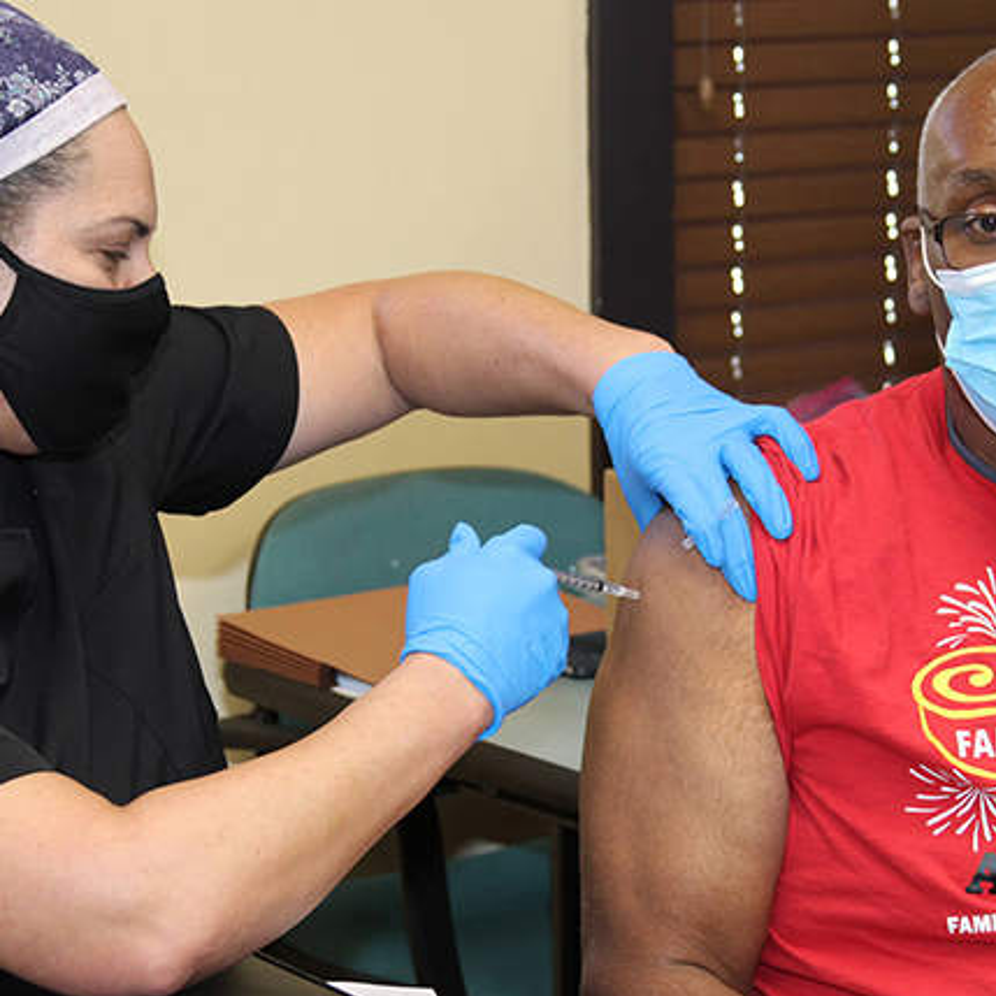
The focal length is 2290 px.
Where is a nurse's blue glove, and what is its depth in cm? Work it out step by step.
Pixel: (697, 456)
Edges: (614, 365), (781, 539)
Span in pixels = sqrt((781 - 614)^2 + (539 - 365)^2) = 241 px
True span: about 14.2 cm
Depth = focal length * true span / span in pixels = 2290 * 14.2 / 241 = 134.9 cm
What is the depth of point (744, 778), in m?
1.290
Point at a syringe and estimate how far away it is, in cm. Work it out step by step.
Pixel: (595, 586)
Edges: (553, 572), (639, 595)
Span in pixels = sqrt((639 - 553)^2 + (595 - 572)^2) = 89 px
True span: about 5.0 cm
Depth = focal length * true span / span in pixels = 2290 * 5.0 / 89 = 128.7 cm
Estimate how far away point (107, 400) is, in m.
1.302
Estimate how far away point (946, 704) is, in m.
1.269
